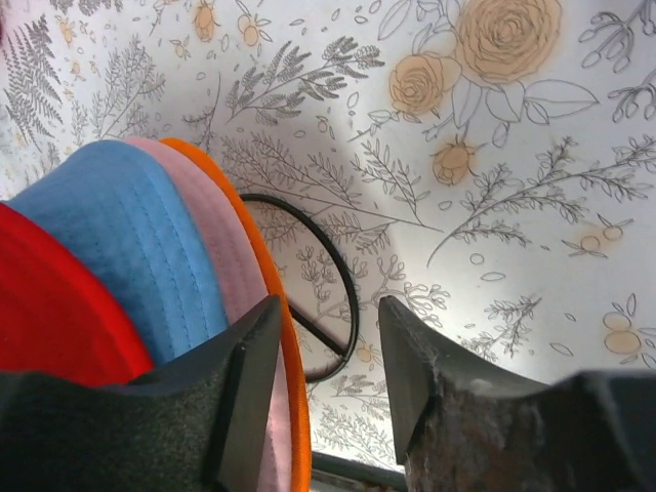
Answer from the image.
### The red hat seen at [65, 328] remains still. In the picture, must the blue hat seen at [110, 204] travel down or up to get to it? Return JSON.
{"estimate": "down"}

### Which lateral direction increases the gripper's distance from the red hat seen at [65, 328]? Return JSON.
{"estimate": "right"}

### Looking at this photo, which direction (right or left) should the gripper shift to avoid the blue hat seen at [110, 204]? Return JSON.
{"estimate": "right"}

